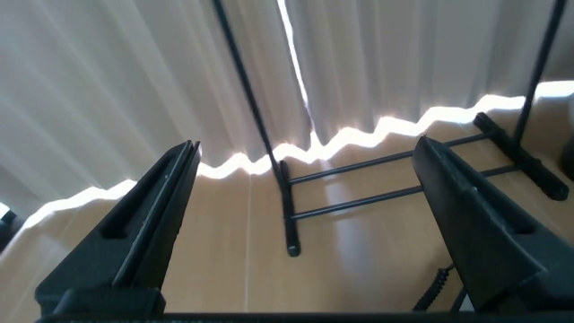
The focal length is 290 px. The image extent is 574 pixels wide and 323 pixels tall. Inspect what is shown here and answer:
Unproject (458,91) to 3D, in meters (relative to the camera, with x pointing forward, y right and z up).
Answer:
(1.102, 0.666, 0.257)

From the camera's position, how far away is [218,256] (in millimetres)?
995

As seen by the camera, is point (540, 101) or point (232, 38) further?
point (540, 101)

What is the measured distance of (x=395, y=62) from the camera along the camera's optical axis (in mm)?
1024

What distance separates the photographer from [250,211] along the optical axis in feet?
3.606

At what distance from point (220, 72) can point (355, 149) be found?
1.935 feet

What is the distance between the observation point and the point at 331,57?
100.7 centimetres

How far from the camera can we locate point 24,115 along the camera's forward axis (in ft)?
3.572

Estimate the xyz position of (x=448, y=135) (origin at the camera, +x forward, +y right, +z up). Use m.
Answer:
(1.102, 0.628, 0.092)

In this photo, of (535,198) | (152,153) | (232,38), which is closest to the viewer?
(232,38)

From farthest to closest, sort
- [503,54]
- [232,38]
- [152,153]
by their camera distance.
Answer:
[152,153]
[503,54]
[232,38]

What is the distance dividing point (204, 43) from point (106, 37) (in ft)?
1.029

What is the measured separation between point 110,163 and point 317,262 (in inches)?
38.47

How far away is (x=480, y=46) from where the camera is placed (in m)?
0.984

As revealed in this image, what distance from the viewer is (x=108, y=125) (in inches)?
45.12

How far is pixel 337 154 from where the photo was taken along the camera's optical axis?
3.894 feet

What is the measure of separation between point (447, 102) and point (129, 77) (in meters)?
1.185

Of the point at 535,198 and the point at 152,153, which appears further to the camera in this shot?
the point at 152,153

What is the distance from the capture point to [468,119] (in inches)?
44.67

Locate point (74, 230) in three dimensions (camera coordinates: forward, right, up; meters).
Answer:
(1.300, -0.908, -0.311)

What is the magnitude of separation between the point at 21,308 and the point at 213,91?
1.044 m

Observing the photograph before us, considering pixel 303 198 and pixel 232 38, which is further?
pixel 303 198

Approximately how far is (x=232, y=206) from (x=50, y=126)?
29.86 inches
